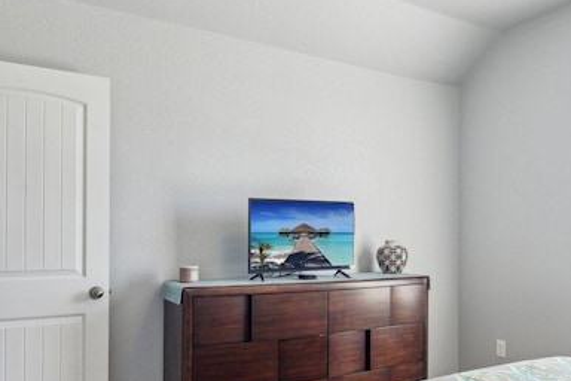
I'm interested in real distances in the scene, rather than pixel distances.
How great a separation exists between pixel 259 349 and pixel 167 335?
551 mm

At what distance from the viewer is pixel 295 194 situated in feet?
11.1

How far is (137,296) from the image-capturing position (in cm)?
288

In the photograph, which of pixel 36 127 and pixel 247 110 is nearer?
pixel 36 127

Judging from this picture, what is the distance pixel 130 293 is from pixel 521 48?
3.05 meters

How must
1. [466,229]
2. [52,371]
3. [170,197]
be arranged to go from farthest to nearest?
[466,229] → [170,197] → [52,371]

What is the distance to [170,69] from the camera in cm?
310

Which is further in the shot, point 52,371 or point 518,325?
point 518,325

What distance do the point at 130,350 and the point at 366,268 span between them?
166cm

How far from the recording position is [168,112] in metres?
3.07

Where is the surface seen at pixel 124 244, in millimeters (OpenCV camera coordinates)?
(-882, 309, 2878)

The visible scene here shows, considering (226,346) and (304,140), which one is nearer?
(226,346)

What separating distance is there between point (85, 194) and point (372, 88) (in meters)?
2.09

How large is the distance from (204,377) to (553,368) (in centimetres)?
165

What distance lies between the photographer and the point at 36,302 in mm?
2557

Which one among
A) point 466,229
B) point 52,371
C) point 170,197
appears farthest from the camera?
point 466,229

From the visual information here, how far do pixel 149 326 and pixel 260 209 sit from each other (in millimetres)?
919

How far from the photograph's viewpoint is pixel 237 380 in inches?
102

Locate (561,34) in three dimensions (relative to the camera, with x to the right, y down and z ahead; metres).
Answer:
(1.81, -1.02, 3.21)

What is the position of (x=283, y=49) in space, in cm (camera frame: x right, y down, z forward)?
(0, -91, 341)

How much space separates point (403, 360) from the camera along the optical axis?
3.06 metres

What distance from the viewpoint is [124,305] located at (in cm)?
284

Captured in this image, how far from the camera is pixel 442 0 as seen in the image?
127 inches
